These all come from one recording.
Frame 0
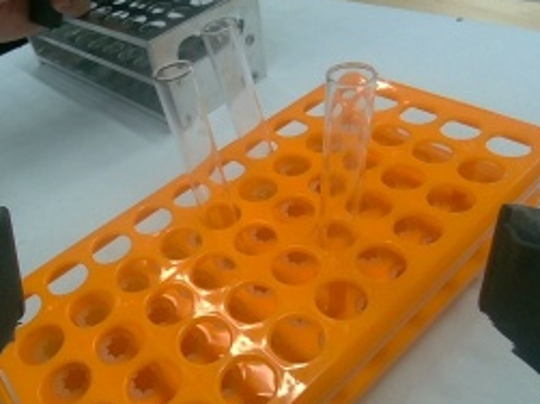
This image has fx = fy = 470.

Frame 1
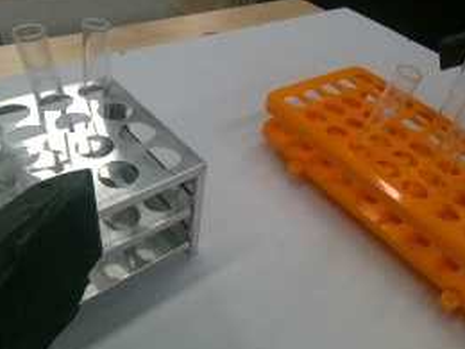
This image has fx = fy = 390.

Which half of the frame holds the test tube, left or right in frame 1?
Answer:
left
